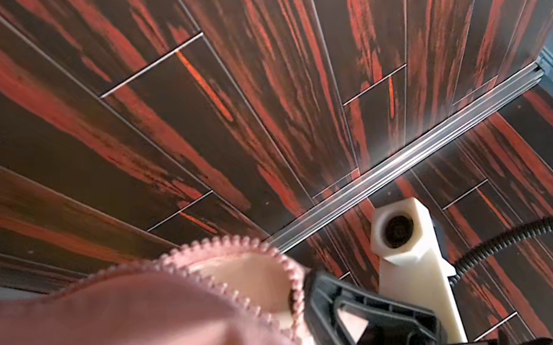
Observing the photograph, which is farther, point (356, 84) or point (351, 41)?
point (356, 84)

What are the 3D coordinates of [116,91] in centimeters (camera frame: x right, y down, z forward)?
(-14.5, -6.8, 40.9)

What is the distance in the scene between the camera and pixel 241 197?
66.1cm

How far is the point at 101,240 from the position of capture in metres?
0.579

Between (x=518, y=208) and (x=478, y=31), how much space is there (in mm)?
337

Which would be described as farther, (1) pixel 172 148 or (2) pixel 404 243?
(1) pixel 172 148

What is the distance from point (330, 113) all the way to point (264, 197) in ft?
0.626

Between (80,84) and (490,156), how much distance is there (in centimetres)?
73.0

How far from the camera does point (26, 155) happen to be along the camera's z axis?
1.386 ft

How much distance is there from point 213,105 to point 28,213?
0.231 m

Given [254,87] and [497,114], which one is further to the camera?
[497,114]

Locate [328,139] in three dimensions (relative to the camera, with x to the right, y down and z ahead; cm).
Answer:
(8.9, -4.8, 64.3)

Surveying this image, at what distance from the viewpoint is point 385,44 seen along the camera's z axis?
0.528 metres

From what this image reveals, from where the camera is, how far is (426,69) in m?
0.619

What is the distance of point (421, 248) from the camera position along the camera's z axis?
215mm

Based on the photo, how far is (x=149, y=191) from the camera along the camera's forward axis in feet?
1.775

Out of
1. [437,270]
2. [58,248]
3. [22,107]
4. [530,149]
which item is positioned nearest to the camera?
[437,270]

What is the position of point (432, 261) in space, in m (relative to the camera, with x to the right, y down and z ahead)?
(0.090, 0.048, 0.213)

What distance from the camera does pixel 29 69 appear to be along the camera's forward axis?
0.362 metres

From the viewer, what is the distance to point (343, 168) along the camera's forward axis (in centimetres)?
74.9

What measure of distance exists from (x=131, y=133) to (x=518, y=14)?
0.601 metres

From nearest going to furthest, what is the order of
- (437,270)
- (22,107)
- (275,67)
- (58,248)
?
(437,270) → (22,107) → (275,67) → (58,248)

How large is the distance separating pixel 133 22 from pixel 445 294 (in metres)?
0.318
